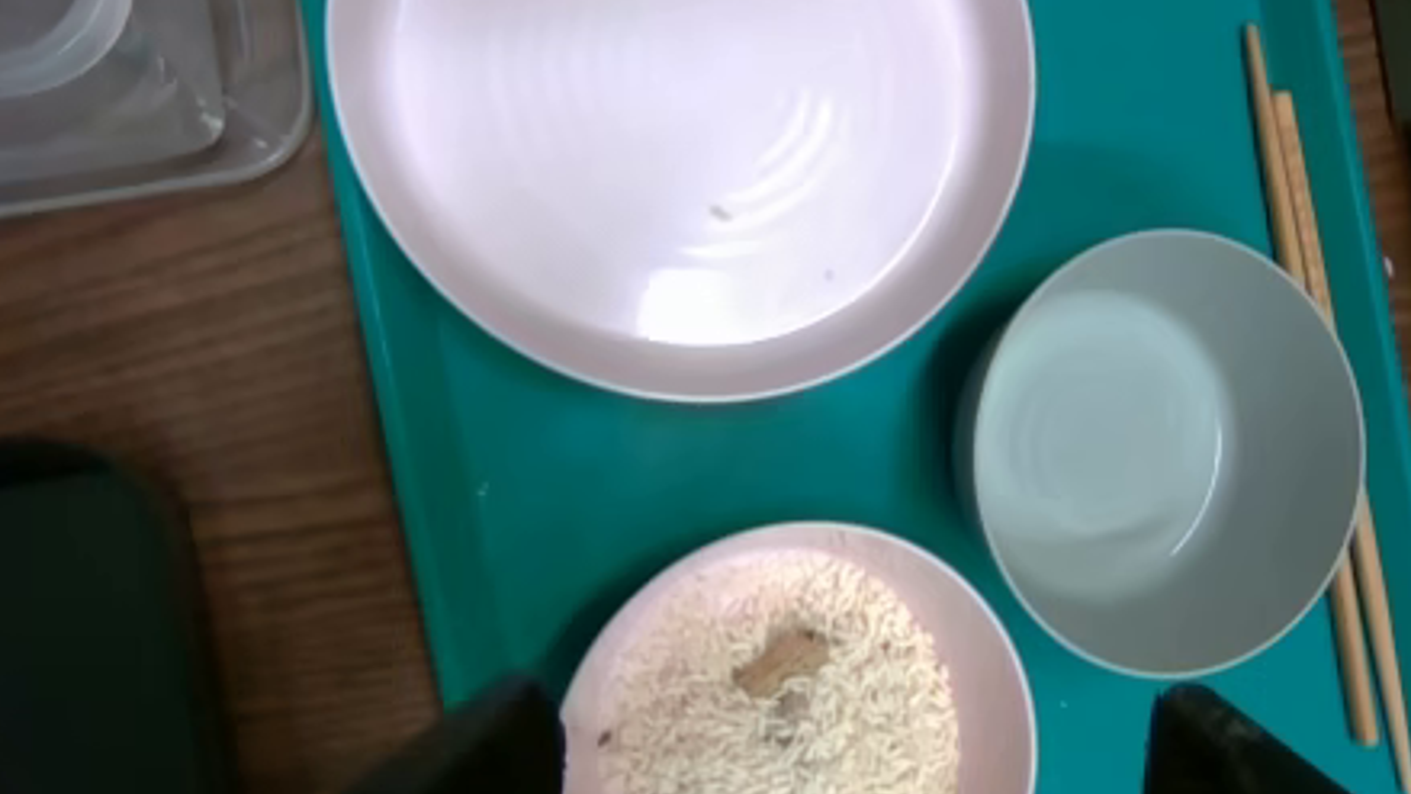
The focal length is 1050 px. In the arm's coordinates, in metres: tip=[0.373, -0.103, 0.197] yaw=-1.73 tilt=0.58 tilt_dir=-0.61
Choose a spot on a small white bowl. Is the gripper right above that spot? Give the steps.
Small white bowl: at (1158, 448)
Going straight down, the gripper lands at: (656, 521)
Offset right in the picture: about 0.154 m
Offset up in the picture: about 0.021 m
Picture right, in the arm's axes = (cos(yaw), sin(yaw)) = (cos(-1.73), sin(-1.73)) = (-0.159, -0.987)
Picture up, in the arm's axes = (-sin(yaw), cos(yaw)) = (0.987, -0.159)
Move = offset right * picture right + offset up * picture up = 0.154 * (-0.159, -0.987) + 0.021 * (0.987, -0.159) = (-0.004, -0.155) m
Goal = tip + move = (0.373, -0.103) + (-0.004, -0.155) = (0.369, -0.258) m
Length of the move = sqrt((-0.004)^2 + (-0.155)^2) = 0.155 m
Lined up (within 0.02 m)? 0.155 >= 0.02, so no
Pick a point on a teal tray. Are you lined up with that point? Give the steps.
Teal tray: at (567, 480)
Going straight down, the gripper lands at: (656, 521)
Offset right in the picture: about -0.024 m
Offset up in the picture: about 0.011 m
Picture right, in the arm's axes = (cos(yaw), sin(yaw)) = (cos(-1.73), sin(-1.73)) = (-0.159, -0.987)
Picture up, in the arm's axes = (-sin(yaw), cos(yaw)) = (0.987, -0.159)
Move = offset right * picture right + offset up * picture up = -0.024 * (-0.159, -0.987) + 0.011 * (0.987, -0.159) = (0.015, 0.022) m
Goal = tip + move = (0.373, -0.103) + (0.015, 0.022) = (0.388, -0.081) m
Length of the move = sqrt(0.015^2 + 0.022^2) = 0.027 m
Lined up (within 0.02 m)? 0.027 >= 0.02, so no
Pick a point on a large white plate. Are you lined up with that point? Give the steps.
Large white plate: at (679, 36)
Going straight down, the gripper lands at: (656, 521)
Offset right in the picture: about 0.003 m
Offset up in the picture: about 0.134 m
Picture right, in the arm's axes = (cos(yaw), sin(yaw)) = (cos(-1.73), sin(-1.73)) = (-0.159, -0.987)
Picture up, in the arm's axes = (-sin(yaw), cos(yaw)) = (0.987, -0.159)
Move = offset right * picture right + offset up * picture up = 0.003 * (-0.159, -0.987) + 0.134 * (0.987, -0.159) = (0.132, -0.024) m
Goal = tip + move = (0.373, -0.103) + (0.132, -0.024) = (0.505, -0.127) m
Length of the move = sqrt(0.132^2 + (-0.024)^2) = 0.134 m
Lined up (within 0.02 m)? 0.134 >= 0.02, so no
